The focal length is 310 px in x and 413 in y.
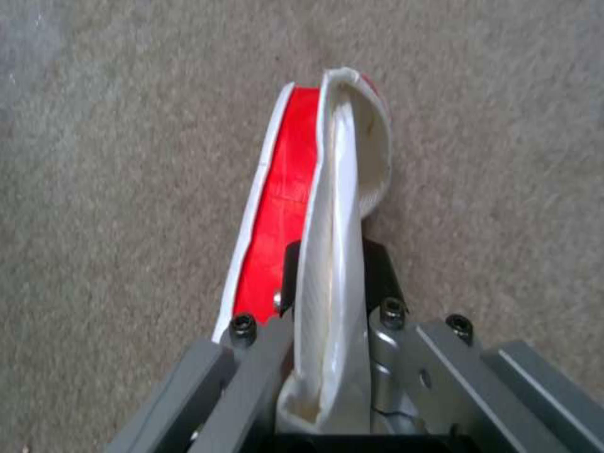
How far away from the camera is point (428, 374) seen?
0.259ft

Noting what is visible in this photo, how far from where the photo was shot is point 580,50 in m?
0.190

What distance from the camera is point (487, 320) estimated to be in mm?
160

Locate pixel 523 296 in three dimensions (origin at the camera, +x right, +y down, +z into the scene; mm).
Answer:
(115, 27, 162)

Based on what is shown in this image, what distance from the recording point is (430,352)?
78 mm

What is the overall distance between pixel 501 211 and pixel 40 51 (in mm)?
312

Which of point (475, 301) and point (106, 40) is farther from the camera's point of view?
point (106, 40)

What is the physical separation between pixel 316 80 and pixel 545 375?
0.549 ft

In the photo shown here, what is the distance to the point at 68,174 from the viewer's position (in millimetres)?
194

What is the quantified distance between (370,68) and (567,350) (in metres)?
0.159

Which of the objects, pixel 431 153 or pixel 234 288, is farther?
pixel 431 153

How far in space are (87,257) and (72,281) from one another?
0.043 feet

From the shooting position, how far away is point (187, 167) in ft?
0.621

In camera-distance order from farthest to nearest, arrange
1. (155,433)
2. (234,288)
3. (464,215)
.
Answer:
(464,215) → (234,288) → (155,433)

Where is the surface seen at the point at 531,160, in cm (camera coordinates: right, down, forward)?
(13.1, -2.9, 17.8)

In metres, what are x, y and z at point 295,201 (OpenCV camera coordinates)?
(-0.005, -0.009, 0.133)

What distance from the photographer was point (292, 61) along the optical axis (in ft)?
0.660

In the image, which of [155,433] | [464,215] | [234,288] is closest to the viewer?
[155,433]

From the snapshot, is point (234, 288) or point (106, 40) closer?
point (234, 288)

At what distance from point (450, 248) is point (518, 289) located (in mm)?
37

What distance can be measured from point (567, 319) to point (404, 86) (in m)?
0.130

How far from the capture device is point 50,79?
0.208 m

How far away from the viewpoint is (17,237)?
18.6 cm
